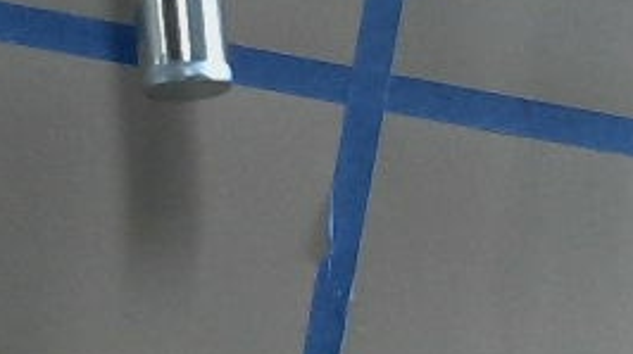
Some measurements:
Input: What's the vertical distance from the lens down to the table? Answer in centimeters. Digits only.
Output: 27.9
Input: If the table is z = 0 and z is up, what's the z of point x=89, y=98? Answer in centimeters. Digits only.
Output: 0.0
